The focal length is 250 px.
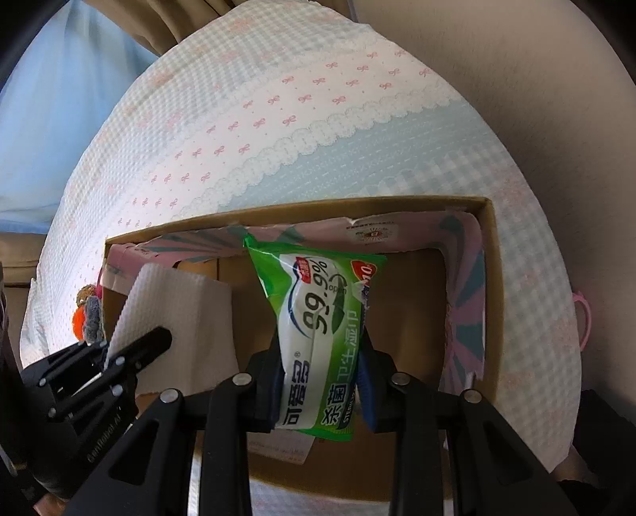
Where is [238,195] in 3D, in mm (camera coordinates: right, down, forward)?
(-85, -81, 244)

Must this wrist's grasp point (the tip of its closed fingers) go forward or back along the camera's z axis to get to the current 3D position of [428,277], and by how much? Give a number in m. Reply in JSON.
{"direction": "forward", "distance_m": 0.049}

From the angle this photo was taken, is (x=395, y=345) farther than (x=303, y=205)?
Yes

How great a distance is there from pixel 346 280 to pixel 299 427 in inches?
2.49

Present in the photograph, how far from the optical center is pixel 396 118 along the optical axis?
0.671ft

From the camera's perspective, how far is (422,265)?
181 millimetres

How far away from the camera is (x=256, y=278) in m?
0.22

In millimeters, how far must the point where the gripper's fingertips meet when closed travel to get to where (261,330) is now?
105

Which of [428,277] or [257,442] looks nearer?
[257,442]

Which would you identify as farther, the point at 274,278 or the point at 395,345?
the point at 395,345

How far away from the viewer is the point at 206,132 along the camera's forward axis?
27.0 centimetres

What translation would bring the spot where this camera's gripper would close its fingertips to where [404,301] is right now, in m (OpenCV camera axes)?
(0.067, -0.013, 0.054)

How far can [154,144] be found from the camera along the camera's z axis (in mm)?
307

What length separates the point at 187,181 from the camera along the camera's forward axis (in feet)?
0.89

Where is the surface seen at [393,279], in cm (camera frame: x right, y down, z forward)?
(6.0, 0.6, 18.7)

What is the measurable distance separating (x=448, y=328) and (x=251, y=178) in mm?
235

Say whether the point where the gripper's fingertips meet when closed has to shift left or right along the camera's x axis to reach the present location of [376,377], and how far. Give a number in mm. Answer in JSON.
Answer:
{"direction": "right", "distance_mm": 20}

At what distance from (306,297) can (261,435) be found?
0.14 metres

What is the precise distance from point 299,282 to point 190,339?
0.451ft

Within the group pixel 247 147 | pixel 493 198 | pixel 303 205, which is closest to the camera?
pixel 303 205

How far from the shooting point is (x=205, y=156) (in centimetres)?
26.5

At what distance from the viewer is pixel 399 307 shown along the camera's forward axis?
7.26 inches

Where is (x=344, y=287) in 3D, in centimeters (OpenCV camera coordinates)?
(1.1, 0.7, 9.7)

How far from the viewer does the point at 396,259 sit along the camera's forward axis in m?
0.19

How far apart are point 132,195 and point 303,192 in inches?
12.56

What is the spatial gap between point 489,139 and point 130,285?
1.346ft

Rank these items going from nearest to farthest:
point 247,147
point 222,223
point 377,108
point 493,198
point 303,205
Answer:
point 303,205, point 222,223, point 493,198, point 377,108, point 247,147
